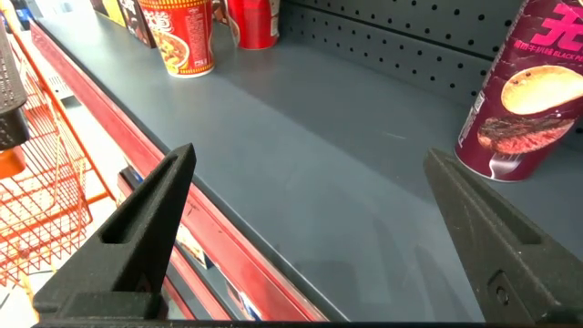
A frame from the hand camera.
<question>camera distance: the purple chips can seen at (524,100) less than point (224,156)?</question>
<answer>Yes</answer>
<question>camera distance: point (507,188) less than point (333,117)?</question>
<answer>Yes</answer>
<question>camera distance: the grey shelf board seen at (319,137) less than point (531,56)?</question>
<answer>No</answer>
